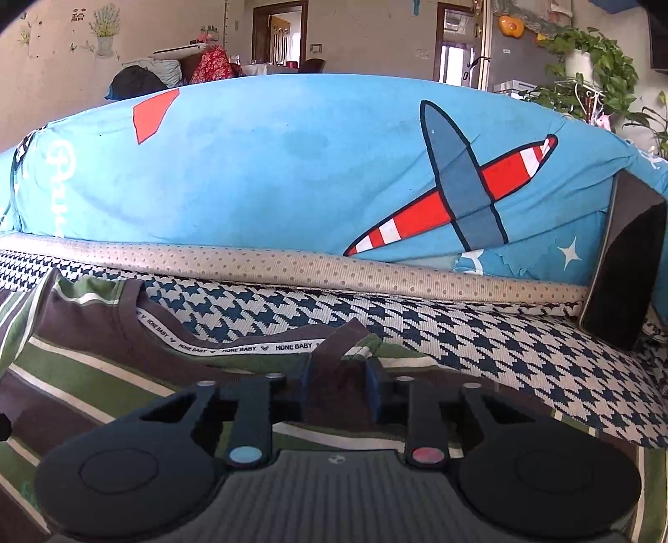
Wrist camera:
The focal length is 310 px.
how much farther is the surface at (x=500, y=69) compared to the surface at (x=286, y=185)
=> The gap is 42.9 in.
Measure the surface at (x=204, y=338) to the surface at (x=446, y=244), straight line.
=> About 7.7 in.
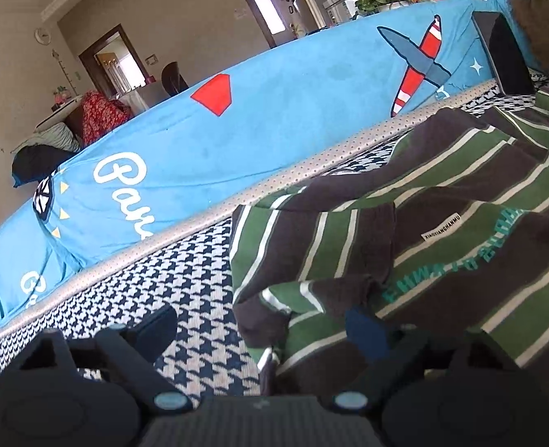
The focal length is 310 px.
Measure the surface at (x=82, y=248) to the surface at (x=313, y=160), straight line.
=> About 15.0 in.
